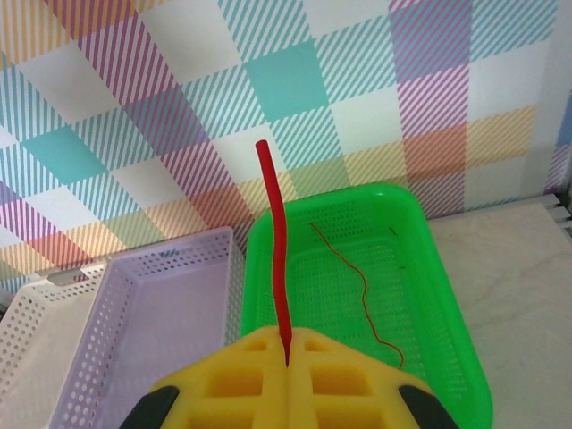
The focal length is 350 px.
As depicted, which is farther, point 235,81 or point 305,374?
point 235,81

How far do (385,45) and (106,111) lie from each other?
1.203 feet

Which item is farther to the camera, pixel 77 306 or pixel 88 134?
pixel 77 306

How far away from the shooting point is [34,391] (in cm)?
61.9

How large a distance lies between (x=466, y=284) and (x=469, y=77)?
283 millimetres

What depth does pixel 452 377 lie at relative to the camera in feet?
1.24

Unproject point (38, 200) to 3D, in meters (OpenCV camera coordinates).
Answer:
(-0.408, -0.025, 0.585)

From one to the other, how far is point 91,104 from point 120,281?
34.7 centimetres

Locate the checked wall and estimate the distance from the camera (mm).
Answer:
(135,107), 464 mm

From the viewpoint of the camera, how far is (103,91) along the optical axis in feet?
1.47

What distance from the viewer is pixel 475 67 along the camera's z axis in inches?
16.94

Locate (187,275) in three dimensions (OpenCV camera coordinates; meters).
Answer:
(-0.185, 0.117, 0.687)

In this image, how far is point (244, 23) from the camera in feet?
1.28

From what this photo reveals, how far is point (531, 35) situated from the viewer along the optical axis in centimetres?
40.4

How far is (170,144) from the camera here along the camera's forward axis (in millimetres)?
507

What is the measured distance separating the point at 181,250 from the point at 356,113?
397 mm

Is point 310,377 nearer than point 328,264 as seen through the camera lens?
Yes

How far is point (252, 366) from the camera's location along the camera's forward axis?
0.236 ft
